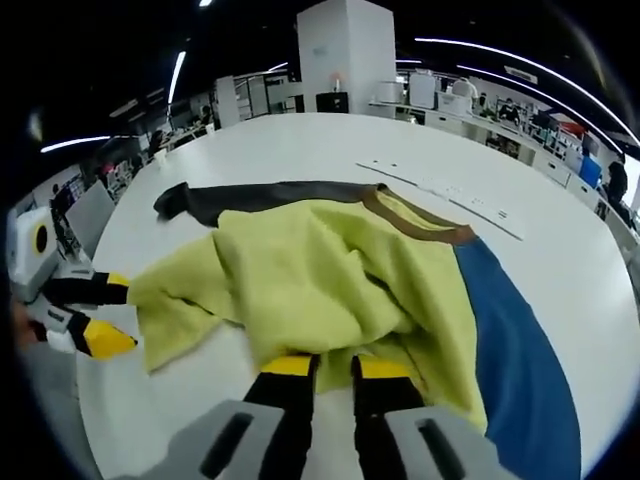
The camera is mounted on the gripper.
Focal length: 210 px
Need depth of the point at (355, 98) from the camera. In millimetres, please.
Maybe 2044 mm.
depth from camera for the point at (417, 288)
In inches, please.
Maybe 4.6 in.
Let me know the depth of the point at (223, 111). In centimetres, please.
The depth is 411.8 cm.
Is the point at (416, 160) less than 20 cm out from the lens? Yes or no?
No
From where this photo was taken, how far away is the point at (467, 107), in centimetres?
It's about 141.3 cm away.
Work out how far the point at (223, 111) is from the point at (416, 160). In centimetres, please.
The distance is about 607.5 cm.
